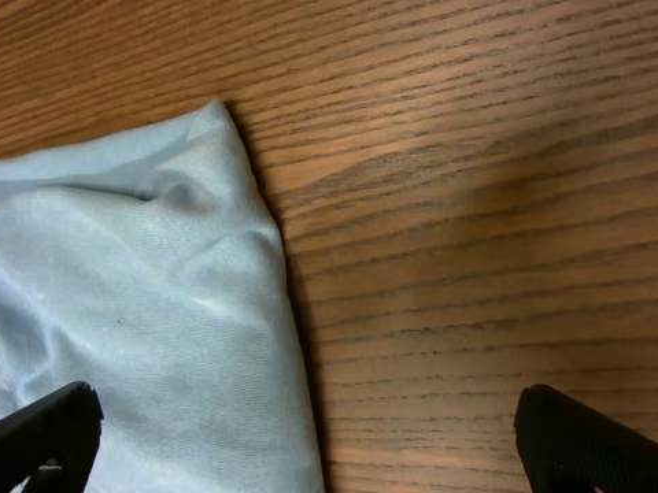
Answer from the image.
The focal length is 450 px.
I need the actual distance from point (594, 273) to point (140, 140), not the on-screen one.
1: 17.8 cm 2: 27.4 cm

1

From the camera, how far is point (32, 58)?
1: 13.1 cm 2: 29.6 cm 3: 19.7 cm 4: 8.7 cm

3

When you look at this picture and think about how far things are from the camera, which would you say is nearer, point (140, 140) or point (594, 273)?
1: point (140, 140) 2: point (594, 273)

2

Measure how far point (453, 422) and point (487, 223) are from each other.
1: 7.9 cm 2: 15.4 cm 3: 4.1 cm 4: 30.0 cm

1

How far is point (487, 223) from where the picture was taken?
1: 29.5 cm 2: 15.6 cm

2

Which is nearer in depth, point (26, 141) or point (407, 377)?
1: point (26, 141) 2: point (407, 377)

2

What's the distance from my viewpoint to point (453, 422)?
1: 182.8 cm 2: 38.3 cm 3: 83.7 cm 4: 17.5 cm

4

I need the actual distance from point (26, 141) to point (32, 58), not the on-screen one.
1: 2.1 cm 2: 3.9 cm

2

